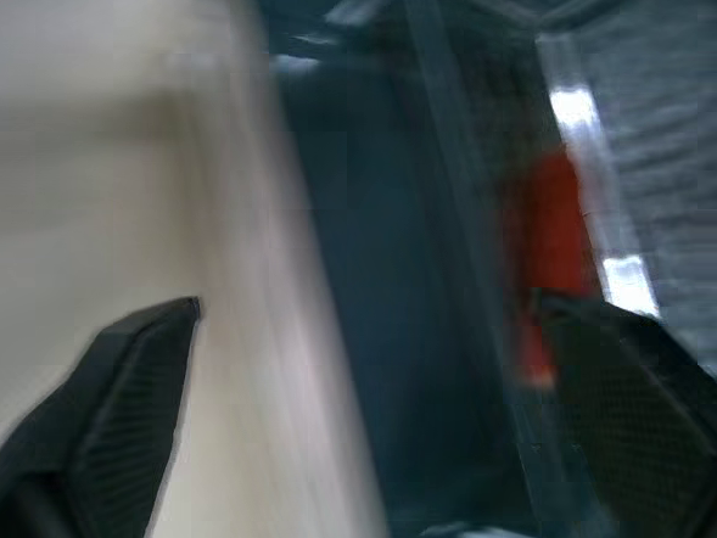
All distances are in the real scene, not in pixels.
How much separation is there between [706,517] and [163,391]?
0.259 ft

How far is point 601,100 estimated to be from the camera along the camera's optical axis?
1.082 feet

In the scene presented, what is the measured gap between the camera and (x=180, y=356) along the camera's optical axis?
8.8cm

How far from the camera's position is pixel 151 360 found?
74 mm

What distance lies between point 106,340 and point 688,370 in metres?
0.084

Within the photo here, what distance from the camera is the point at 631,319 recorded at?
0.259 feet

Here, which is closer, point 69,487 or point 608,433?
point 69,487

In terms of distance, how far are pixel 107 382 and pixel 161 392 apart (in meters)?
0.016

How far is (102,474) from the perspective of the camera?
0.060m

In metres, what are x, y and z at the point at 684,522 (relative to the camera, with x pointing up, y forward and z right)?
(-0.032, 0.062, 0.041)

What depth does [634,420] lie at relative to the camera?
7.0cm

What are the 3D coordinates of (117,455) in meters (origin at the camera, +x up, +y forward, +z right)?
(-0.025, 0.063, -0.032)

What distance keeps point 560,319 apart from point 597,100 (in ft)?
0.978

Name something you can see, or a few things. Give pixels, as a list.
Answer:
- sausage tray (615,220)

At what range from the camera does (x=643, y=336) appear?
0.074 m

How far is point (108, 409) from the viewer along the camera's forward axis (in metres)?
0.061
